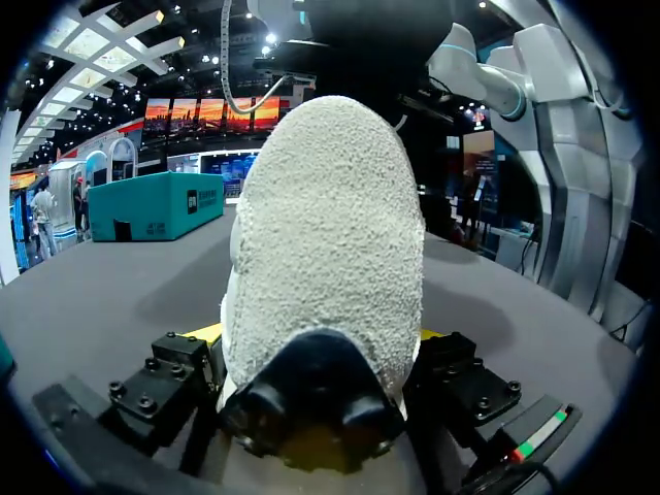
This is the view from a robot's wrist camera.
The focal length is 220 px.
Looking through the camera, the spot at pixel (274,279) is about 60 mm away.
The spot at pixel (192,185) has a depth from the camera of 439 mm.
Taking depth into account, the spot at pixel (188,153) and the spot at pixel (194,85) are 1854 mm apart.
